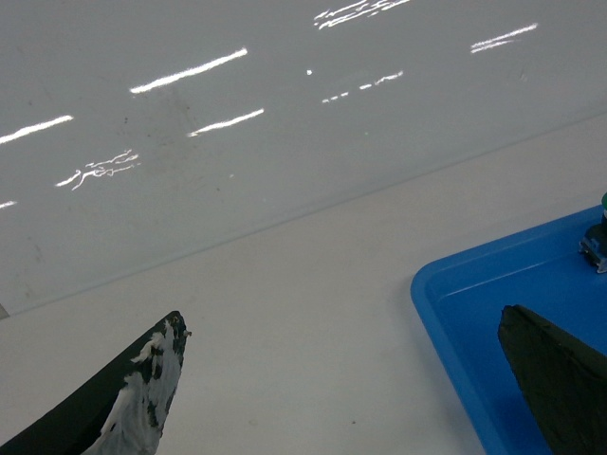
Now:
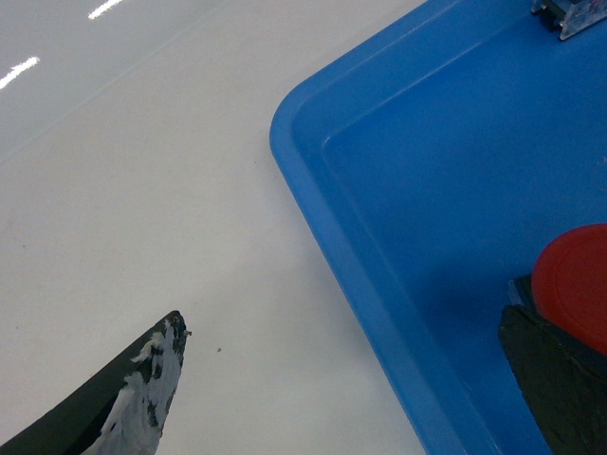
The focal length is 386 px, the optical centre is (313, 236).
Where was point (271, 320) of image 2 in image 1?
[394, 408]
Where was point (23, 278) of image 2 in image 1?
[205, 340]
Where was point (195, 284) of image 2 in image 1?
[340, 372]
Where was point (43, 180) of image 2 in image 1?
[227, 277]
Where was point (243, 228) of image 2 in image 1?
[377, 342]
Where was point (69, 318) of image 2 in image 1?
[240, 376]
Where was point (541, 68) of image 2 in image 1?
[584, 286]
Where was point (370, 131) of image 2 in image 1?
[470, 299]
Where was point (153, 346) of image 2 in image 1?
on the gripper
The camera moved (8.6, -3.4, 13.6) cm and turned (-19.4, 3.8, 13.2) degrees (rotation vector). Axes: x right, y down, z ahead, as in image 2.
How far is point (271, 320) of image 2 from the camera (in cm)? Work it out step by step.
Same point in image 1: (394, 408)
Lens distortion: small
With the camera's turn undone = (394, 408) rotated by (19.4, -3.8, -13.2) degrees = (382, 249)
Parallax in x = 382 - 271 = 111 px
Pixels from centre = 382 - 313 = 69 px
Depth = (focal length · move right - pixels from centre · move ahead) / parallax = (386 · 8.6 - 69 · 13.6) / 111 = (3319.6 - 938.4) / 111 = 2381.2 / 111 = 21.5 cm
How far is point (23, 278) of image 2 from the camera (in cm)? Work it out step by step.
Same point in image 1: (205, 340)
Lens distortion: small
With the camera's turn undone = (205, 340) rotated by (19.4, -3.8, -13.2) degrees = (193, 233)
Parallax in x = 193 - 23 = 170 px
Pixels from centre = 193 - 313 = -120 px
Depth = (focal length · move right - pixels from centre · move ahead) / parallax = (386 · 8.6 - (-120) · 13.6) / 170 = (3319.6 - (-1632)) / 170 = 4951.6 / 170 = 29.1 cm
